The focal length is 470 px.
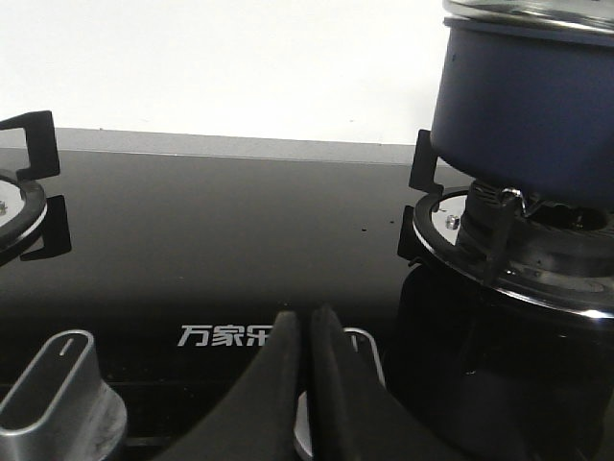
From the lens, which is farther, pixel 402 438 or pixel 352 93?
pixel 352 93

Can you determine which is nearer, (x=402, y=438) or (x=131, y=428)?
(x=402, y=438)

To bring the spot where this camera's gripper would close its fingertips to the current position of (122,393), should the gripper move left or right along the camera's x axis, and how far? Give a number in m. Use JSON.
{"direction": "left", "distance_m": 0.078}

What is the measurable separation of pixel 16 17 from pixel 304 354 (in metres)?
0.538

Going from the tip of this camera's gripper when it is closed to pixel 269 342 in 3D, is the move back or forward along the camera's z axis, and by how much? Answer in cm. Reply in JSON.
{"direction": "back", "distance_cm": 2.2}

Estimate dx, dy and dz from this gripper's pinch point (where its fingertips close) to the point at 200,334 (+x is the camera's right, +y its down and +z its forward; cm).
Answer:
(-5.3, 2.9, 12.3)

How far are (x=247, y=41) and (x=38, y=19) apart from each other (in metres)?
0.213

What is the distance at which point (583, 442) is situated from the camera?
195 mm

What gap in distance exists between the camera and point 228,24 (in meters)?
0.508

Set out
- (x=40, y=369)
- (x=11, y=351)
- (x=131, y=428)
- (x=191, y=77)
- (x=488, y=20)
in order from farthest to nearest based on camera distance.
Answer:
1. (x=191, y=77)
2. (x=488, y=20)
3. (x=11, y=351)
4. (x=131, y=428)
5. (x=40, y=369)

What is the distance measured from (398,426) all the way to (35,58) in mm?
565

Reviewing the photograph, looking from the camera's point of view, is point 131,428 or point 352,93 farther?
point 352,93

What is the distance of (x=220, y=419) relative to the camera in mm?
70

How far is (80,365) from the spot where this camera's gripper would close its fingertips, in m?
0.083

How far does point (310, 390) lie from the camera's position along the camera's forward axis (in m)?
0.103

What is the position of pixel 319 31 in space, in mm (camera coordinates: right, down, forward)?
(14, -197, 521)

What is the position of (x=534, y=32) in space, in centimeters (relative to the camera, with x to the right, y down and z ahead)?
(11.1, -8.7, 23.3)

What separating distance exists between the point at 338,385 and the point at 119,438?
12.3 centimetres

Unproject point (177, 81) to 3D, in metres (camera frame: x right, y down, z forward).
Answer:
(-0.145, -0.145, 0.529)

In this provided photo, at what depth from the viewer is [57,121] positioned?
1.761ft

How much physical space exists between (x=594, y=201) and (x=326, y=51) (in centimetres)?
35.5

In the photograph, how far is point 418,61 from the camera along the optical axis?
54.5 centimetres

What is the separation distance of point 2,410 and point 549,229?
0.919 ft

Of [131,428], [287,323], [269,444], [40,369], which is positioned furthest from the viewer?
[131,428]

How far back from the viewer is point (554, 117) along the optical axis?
241mm

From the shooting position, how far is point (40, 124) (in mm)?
354

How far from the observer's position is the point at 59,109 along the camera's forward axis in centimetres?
53.2
